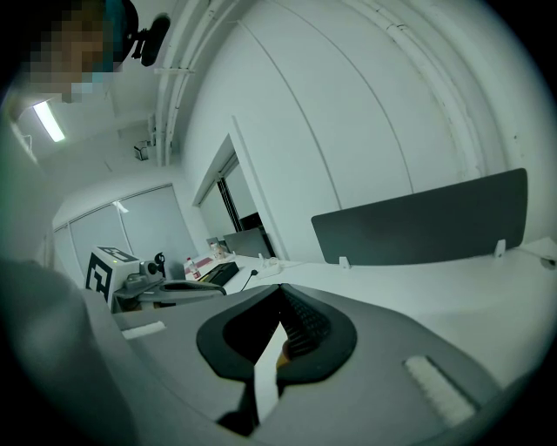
[request] The spot at (x=218, y=235) from the spot at (x=162, y=219), distance? Give it in feet. Format: JSON
[reply] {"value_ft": 4.1}
[request] distance camera the spot at (x=285, y=146)
Give it in feet. Format: JSON
[reply] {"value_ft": 2.1}
[request] Depth estimate for the spot at (x=223, y=138), please. Give it in feet. Format: JSON
[reply] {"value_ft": 3.1}
[request] When you look at this photo, can you tell me which of the two, the spot at (x=161, y=181) or the spot at (x=302, y=191), is positioned farther away from the camera that took it? Format: JSON
[reply] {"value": "spot at (x=161, y=181)"}
[request] Estimate the distance from the camera to the spot at (x=197, y=184). Give it in feet. Format: JSON
[reply] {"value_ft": 5.9}
